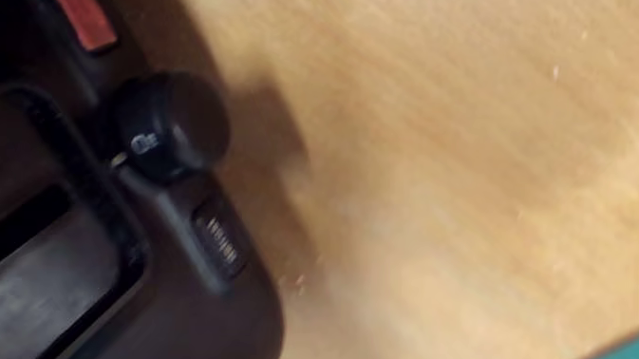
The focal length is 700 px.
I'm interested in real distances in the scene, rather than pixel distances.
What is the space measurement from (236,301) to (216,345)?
0.019 m

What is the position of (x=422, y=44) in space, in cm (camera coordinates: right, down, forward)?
(3.8, -5.0, 26.4)

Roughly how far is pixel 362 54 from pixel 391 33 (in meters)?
0.015

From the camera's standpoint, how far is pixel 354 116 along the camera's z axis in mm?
287

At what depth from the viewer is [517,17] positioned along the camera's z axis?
247 mm

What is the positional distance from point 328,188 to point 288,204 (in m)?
0.024

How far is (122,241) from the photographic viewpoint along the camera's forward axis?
0.244 m

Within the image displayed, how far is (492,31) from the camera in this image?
0.831 ft

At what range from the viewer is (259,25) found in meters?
0.287

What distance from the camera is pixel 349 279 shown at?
330mm

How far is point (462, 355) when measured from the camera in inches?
12.86

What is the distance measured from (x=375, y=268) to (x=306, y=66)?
0.096 m

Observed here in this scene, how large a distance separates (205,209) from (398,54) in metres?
0.092

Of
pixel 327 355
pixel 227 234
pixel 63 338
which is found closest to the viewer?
pixel 63 338

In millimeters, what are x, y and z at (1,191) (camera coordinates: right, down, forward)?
(-90, 4, 219)

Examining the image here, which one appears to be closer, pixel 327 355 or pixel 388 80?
pixel 388 80

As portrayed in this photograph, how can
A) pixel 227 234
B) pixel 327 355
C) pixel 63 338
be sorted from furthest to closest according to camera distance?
pixel 327 355, pixel 227 234, pixel 63 338

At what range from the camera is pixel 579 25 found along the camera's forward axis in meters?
0.240

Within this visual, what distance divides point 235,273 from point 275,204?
53 millimetres

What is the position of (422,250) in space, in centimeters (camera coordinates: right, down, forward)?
(4.5, 3.1, 30.7)

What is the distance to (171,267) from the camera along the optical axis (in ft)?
0.835

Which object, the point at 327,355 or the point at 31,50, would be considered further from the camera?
the point at 327,355

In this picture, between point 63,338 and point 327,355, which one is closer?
point 63,338
